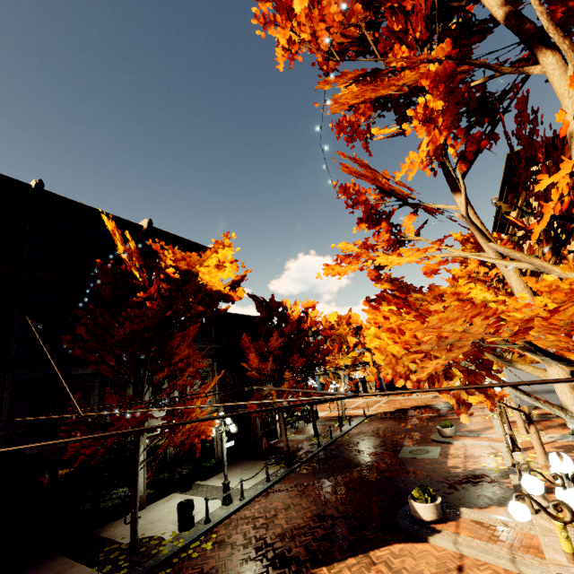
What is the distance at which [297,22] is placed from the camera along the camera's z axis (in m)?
5.29

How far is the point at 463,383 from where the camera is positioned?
178 inches

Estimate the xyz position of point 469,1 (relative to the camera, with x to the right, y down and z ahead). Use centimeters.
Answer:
(343, -536, 539)

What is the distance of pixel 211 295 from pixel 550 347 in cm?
976

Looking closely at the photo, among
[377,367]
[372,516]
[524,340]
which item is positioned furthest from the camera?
[377,367]

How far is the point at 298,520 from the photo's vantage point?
34.8 ft

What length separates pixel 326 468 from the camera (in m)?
15.5

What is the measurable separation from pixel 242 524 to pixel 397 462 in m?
8.57

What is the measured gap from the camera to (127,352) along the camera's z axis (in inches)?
496

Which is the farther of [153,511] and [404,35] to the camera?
[153,511]

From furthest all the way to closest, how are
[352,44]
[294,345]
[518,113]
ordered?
[294,345], [352,44], [518,113]

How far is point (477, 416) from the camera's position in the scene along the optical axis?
22.3 meters

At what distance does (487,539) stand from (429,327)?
9.62 meters

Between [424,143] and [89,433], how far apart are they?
10761 mm

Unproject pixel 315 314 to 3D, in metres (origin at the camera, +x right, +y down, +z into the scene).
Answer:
(2.14, 2.07, 21.73)

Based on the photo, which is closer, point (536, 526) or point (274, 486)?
point (536, 526)

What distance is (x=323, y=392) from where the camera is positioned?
122 inches

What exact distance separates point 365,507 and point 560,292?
11.4 metres

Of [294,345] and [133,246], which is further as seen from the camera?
[294,345]

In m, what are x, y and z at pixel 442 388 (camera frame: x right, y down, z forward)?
(1.16, 0.76, 2.14)

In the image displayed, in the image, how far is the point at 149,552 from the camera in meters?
9.51

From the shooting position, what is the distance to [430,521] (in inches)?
356

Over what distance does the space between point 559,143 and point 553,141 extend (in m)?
12.2
